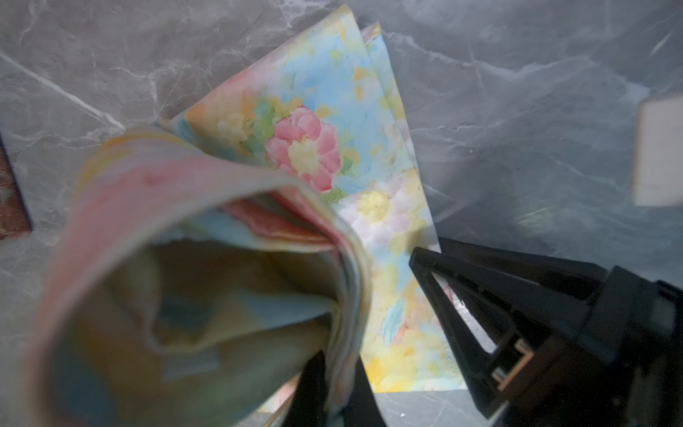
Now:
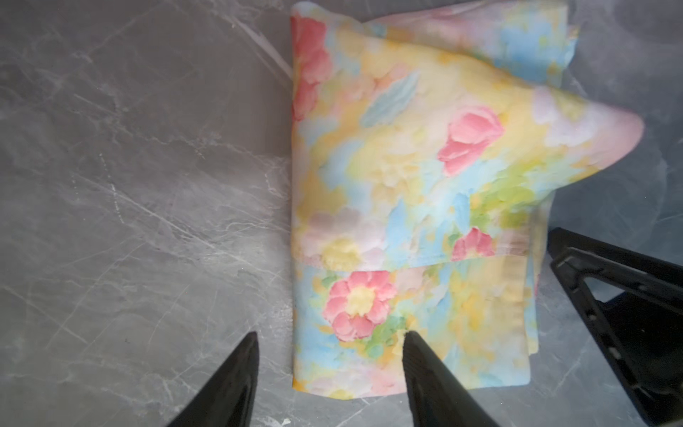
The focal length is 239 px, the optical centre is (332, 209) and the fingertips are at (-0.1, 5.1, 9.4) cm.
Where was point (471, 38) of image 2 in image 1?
[253, 88]
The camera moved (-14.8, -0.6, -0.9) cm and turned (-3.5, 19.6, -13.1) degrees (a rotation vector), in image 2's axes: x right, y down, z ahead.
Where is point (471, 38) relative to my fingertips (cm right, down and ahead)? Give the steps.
Same point in image 1: (253, 88)
Lens distortion: small
With the camera's turn undone = (253, 88) rotated by (3.5, -19.6, 13.1) degrees = (183, 16)
Parallax in x = 183 - 471 = -288 px
Pixels from centre = 183 - 332 = -149 px
Depth = (focal length * move right - pixels from centre * move ahead) / parallax = (239 * (-14.8) - (-149) * (-0.9)) / (-288) = (-3537.2 - 134.1) / (-288) = -3671.3 / (-288) = 12.7 cm
Right of the camera: about 7.4 cm
Down from the camera: about -8.5 cm
Offset = (right, down, depth) - fingertips = (7.4, -8.5, 12.7) - (-0.1, 5.1, 9.4) = (7.5, -13.6, 3.3) cm
If I closed now, would that point be between the fingertips? no
